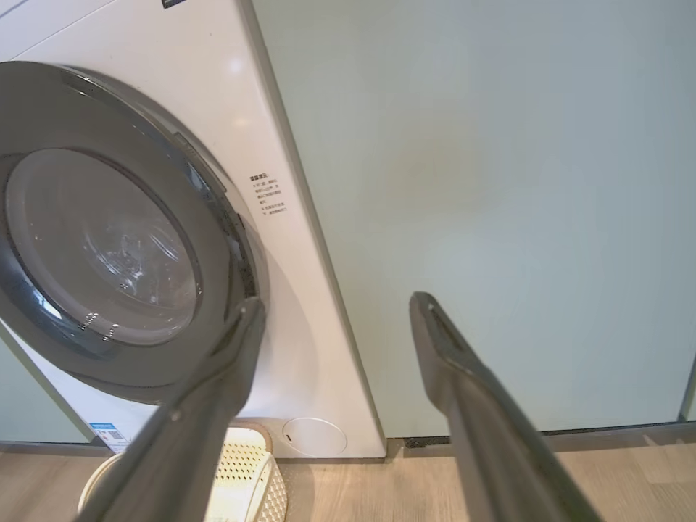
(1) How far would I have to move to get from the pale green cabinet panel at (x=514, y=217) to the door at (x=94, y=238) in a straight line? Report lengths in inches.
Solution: 20.9
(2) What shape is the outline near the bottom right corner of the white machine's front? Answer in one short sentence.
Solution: It is a rounded, roughly circular outline.
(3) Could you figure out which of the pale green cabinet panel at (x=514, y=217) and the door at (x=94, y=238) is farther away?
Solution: door
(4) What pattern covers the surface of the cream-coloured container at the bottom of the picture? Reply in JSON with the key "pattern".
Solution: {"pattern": "small holes"}
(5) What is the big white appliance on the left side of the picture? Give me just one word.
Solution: Washer
